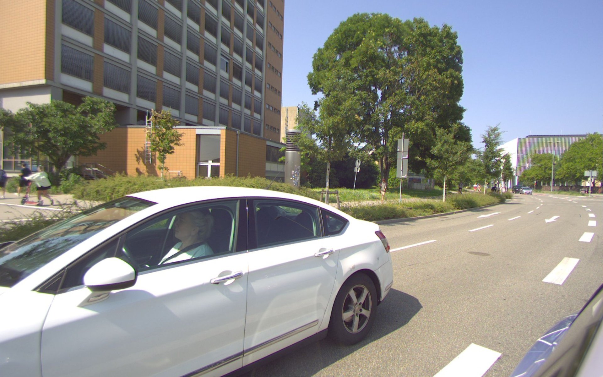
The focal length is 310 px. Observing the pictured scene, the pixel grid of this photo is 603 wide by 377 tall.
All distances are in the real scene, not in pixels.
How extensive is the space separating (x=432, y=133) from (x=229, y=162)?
58.8 feet

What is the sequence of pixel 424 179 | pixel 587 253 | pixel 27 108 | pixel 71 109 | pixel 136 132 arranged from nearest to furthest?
pixel 587 253
pixel 27 108
pixel 71 109
pixel 136 132
pixel 424 179

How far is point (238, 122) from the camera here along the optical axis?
1887 inches

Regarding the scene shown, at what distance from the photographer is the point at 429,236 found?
9.36 metres

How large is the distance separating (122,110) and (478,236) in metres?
30.8

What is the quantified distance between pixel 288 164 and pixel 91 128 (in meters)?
14.1

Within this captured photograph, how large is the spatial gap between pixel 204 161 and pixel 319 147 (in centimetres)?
1606

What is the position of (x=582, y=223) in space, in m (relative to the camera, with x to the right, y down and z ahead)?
(11.94, 1.57, 13.05)

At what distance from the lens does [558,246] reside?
7.96 meters

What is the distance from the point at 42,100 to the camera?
23.1 metres

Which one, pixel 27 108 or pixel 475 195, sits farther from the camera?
pixel 475 195

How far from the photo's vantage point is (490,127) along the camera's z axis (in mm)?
28480

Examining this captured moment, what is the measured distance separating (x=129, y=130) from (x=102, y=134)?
265cm

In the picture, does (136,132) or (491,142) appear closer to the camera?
(136,132)

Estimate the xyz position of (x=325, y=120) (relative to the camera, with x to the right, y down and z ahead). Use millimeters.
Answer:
(1018, -2237, 11193)

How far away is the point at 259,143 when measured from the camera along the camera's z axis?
27937 millimetres

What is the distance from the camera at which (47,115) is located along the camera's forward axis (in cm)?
2104

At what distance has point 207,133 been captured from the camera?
24.1 meters

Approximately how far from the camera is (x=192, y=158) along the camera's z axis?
2399cm

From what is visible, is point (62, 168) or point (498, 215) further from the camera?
point (62, 168)

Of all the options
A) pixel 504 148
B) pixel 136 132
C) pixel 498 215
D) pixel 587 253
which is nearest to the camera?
pixel 587 253

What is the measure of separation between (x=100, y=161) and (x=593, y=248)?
30.2m

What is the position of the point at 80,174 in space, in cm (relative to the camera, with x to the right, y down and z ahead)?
(-1737, -79, 2500)
